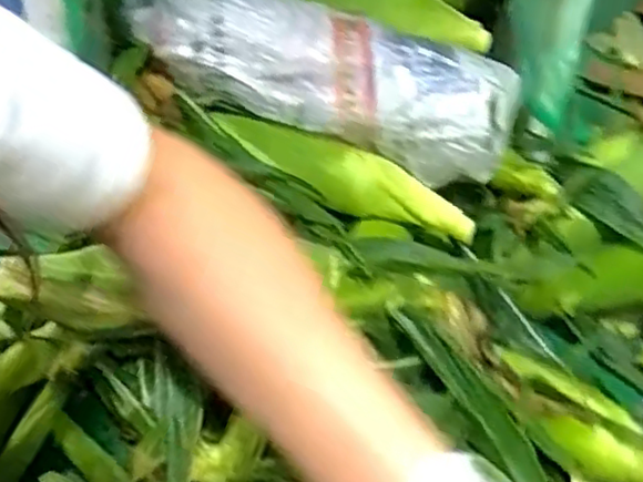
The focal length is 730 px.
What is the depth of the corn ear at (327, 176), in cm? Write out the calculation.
Endpoints: (220, 131), (472, 221)
Actual size ≈ 22.8 cm
Size in the image = √((472 - 220)² + (221 - 131)²) = 268 px
Distance = focal length · actual size / size in the image = 730 · 22.8 / 268 = 62.1 cm
